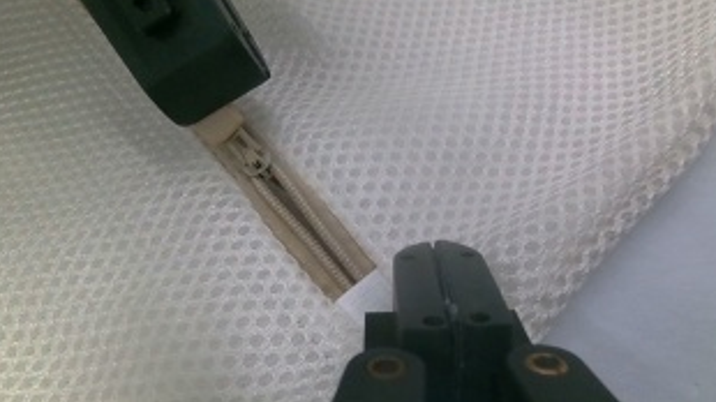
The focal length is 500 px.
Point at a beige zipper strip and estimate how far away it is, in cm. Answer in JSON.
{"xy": [303, 225], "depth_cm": 12.2}
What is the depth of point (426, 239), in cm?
10.4
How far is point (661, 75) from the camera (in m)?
0.130
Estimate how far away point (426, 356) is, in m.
0.074
